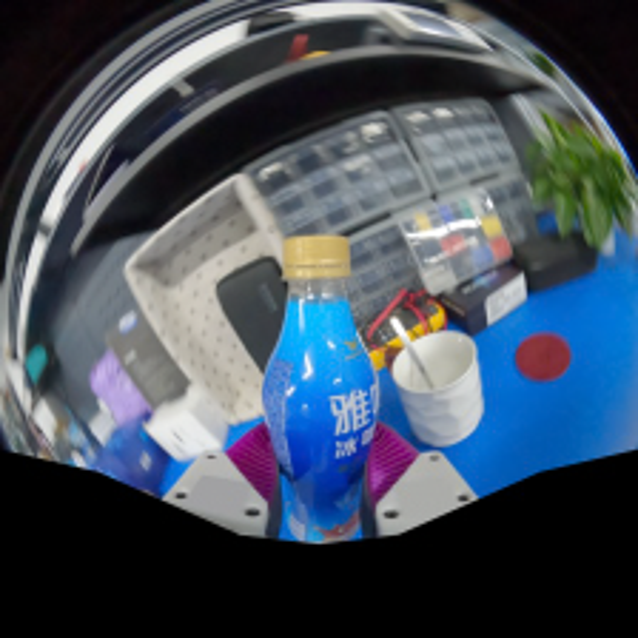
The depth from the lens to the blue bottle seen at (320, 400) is 8 centimetres.
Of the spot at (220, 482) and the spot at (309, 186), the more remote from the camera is the spot at (309, 186).
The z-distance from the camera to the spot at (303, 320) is 9 centimetres.
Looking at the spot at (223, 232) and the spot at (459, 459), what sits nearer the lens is the spot at (459, 459).
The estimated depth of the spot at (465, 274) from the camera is 35 centimetres.
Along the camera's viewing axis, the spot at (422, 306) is 38 centimetres out.
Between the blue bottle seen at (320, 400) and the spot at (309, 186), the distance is 37 centimetres.
